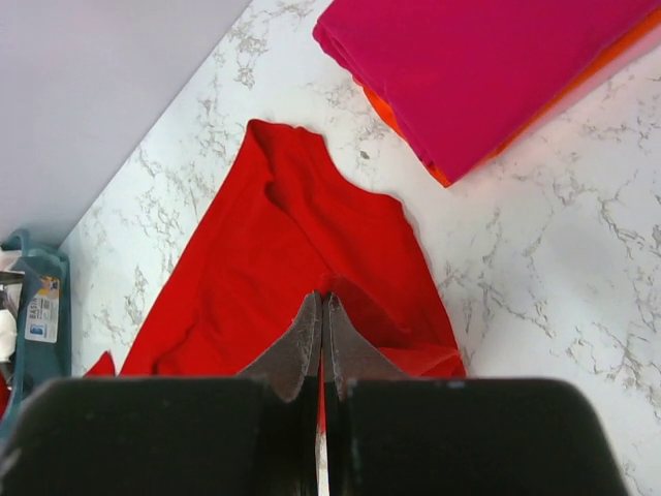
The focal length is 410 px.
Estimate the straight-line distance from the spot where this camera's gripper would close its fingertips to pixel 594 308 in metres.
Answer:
0.19

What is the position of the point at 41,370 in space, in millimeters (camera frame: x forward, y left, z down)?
(629, 453, 192)

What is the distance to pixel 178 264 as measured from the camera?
516 millimetres

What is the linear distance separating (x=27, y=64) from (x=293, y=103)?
1.243ft

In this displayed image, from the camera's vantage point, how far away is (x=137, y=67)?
22.93 inches

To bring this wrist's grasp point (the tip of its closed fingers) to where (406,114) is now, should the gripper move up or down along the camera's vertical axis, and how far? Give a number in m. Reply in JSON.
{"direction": "up", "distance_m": 0.118}

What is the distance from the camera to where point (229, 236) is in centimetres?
45.9

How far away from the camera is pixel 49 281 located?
0.70 m

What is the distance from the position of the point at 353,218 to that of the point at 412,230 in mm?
58

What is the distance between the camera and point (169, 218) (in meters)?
0.57

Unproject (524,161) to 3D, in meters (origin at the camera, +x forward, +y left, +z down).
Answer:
(0.283, -0.138, -0.062)

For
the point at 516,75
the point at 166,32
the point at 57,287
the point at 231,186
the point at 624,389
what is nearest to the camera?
the point at 624,389

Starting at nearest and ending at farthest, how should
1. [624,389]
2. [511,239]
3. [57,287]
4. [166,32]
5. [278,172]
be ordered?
[624,389] → [511,239] → [278,172] → [166,32] → [57,287]

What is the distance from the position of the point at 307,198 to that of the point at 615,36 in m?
0.26

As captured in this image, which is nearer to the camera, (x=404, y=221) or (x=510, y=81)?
(x=510, y=81)

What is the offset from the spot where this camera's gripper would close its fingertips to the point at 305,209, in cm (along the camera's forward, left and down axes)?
(24.0, 2.1, -5.9)

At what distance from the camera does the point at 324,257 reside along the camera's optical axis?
0.37 metres

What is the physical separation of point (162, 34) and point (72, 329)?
50.8cm

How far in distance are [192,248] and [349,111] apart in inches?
10.14

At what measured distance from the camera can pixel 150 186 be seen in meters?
0.63

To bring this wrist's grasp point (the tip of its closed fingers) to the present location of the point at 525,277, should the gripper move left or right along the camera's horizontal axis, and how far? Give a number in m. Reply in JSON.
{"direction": "right", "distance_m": 0.133}

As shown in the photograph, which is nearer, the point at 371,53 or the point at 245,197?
the point at 371,53

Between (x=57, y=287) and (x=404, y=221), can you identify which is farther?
(x=57, y=287)

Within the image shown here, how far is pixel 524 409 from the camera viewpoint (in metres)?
0.03

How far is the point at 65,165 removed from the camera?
0.68 metres

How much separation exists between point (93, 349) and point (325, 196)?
0.49 meters

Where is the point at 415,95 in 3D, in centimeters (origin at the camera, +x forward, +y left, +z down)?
(29.1, -6.3, -11.1)
